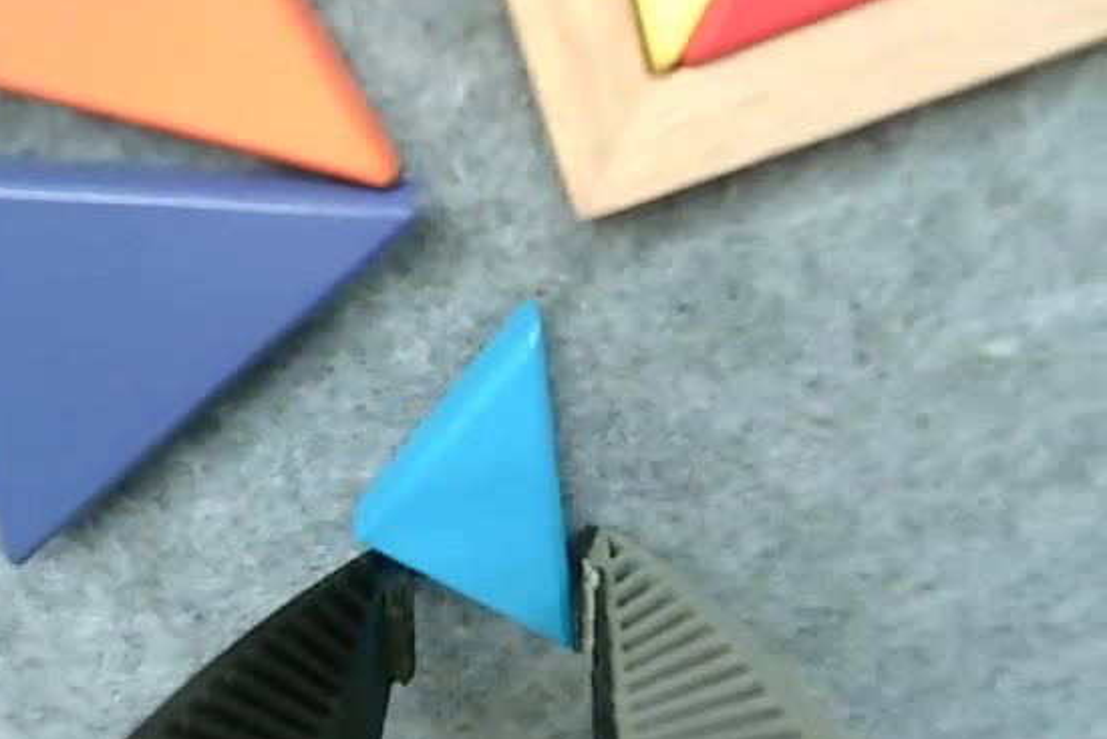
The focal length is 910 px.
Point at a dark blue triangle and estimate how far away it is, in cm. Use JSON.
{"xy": [101, 327], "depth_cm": 9.1}
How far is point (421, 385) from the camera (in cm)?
10.6
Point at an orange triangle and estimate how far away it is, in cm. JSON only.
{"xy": [121, 39], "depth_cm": 7.7}
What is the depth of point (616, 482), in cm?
11.3
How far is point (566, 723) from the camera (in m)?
0.14
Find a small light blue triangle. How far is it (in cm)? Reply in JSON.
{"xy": [476, 478], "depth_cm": 10.3}
